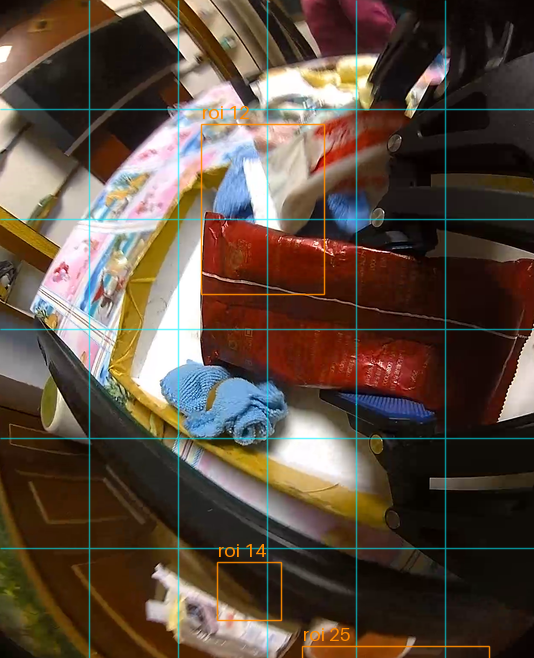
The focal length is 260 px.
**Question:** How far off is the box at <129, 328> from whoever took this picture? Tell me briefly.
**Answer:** Relative to the camera, the box at <129, 328> sits at a depth of 176 millimetres.

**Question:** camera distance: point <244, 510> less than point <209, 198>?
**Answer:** yes

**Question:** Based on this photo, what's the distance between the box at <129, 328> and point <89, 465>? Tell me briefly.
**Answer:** The Euclidean distance from the box at <129, 328> to point <89, 465> measures 1249 millimetres.

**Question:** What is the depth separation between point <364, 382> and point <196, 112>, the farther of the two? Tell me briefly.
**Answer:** The depth gap between point <364, 382> and the farther point <196, 112> is 358 millimetres.

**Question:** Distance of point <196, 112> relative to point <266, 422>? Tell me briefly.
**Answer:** Going straight from point <266, 422> to point <196, 112> covers 670 millimetres.

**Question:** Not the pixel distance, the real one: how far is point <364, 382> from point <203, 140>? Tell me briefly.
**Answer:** The distance separating point <364, 382> and point <203, 140> is roughly 433 millimetres.

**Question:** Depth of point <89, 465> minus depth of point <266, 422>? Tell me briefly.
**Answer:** Compared with point <266, 422>, point <89, 465> is farther from the lens by 822 millimetres.

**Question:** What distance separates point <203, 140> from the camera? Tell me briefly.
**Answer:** The camera is separated from point <203, 140> by 341 millimetres.

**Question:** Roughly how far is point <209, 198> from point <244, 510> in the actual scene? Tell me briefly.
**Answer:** Measured in 3D, the distance from point <209, 198> to point <244, 510> is 227 millimetres.

